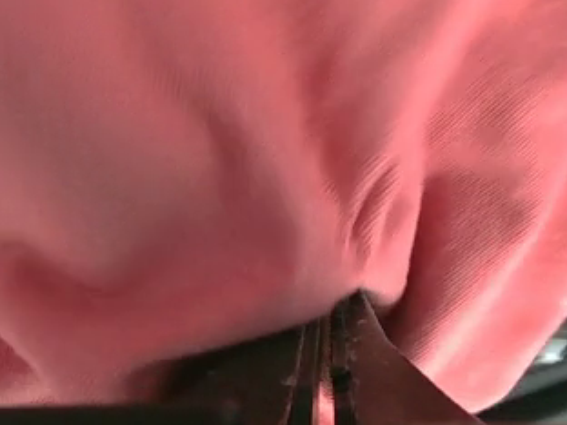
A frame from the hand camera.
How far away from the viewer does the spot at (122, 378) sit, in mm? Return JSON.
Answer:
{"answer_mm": 115}
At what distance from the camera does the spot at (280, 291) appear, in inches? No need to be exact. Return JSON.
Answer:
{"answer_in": 5}
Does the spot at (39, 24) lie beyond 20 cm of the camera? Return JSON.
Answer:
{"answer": false}
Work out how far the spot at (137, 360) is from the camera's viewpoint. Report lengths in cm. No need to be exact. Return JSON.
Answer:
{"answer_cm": 11}
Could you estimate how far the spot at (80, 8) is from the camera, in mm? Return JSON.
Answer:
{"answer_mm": 97}
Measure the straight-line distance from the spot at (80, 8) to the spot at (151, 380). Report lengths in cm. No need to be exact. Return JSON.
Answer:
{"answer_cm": 6}
